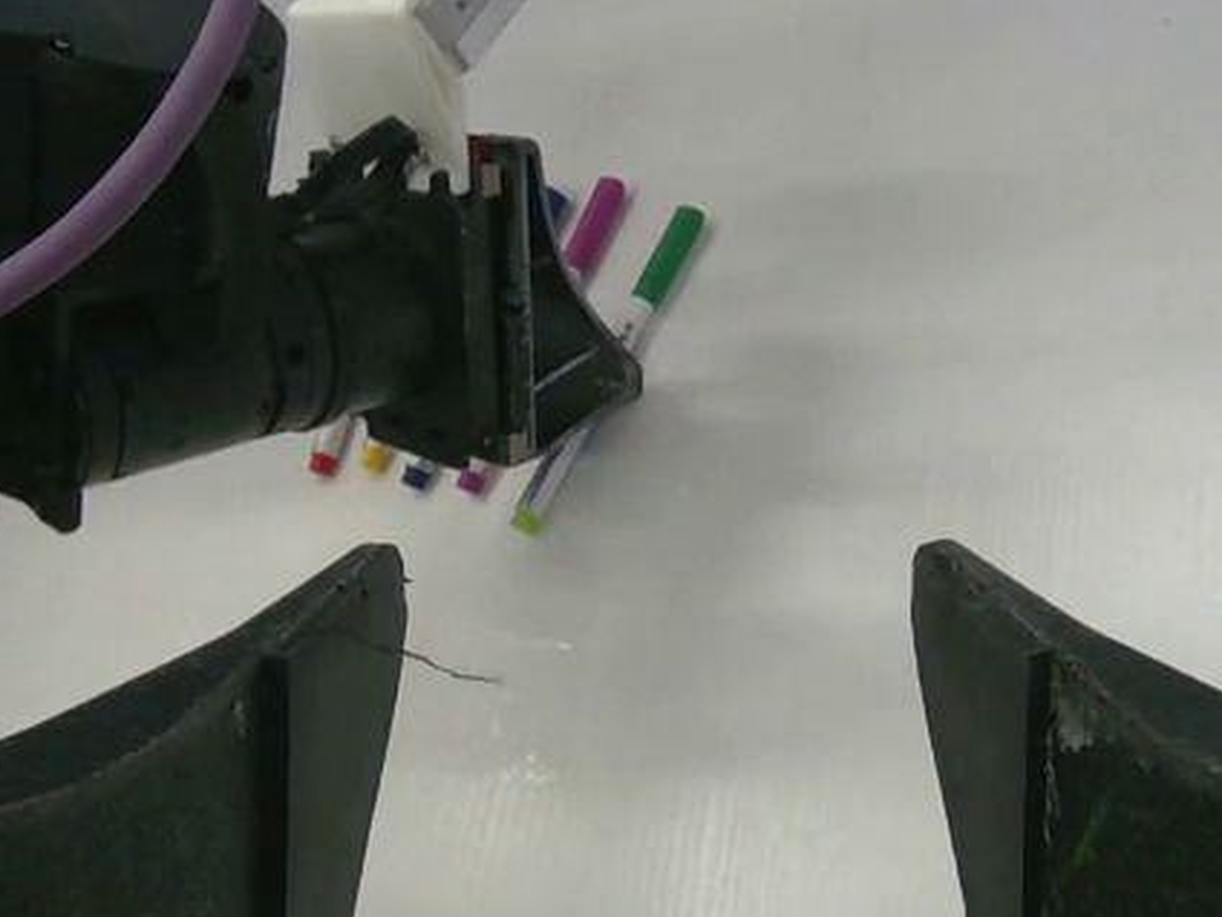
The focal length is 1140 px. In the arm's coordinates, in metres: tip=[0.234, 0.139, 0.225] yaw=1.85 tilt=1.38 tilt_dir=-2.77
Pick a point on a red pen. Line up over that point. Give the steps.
Red pen: pixel (324, 462)
Spot straight below the gripper: (977, 810)
Gap right in the picture ≈ -0.251 m
Gap up in the picture ≈ 0.155 m
Picture right, in the arm's axes = (cos(yaw), sin(yaw)) = (cos(1.85), sin(1.85)) = (-0.276, 0.961)
Picture up, in the arm's axes = (-sin(yaw), cos(yaw)) = (-0.961, -0.276)
Move = gap right × picture right + gap up × picture up = -0.251 × (-0.276, 0.961) + 0.155 × (-0.961, -0.276) = (-0.080, -0.284) m
New position = tip + move = (0.234, 0.139) + (-0.080, -0.284) = (0.154, -0.145) m
Length of the move = √((-0.080)² + (-0.284)²) = 0.295 m
Already lined up (within 0.02 m)? 0.295 ≥ 0.02, so no
